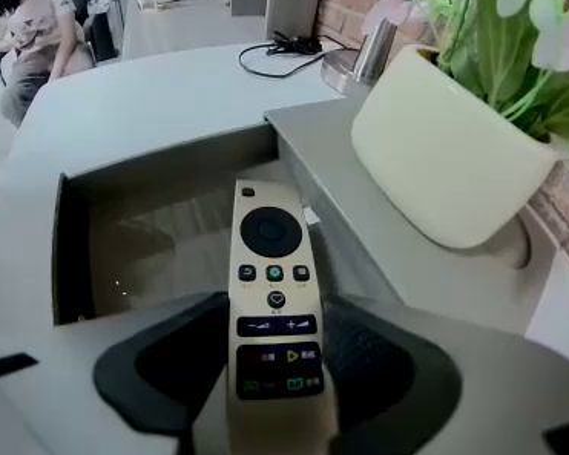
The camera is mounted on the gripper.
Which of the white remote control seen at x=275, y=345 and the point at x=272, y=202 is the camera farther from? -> point at x=272, y=202
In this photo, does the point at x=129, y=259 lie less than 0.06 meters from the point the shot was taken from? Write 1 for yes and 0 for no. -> 0
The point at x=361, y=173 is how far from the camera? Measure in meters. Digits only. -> 0.150
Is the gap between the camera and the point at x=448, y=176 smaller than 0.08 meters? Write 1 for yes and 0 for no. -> 0
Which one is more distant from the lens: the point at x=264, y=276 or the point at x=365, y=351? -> point at x=264, y=276
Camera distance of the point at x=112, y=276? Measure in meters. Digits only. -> 0.139
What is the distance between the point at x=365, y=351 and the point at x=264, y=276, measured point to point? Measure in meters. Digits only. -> 0.059
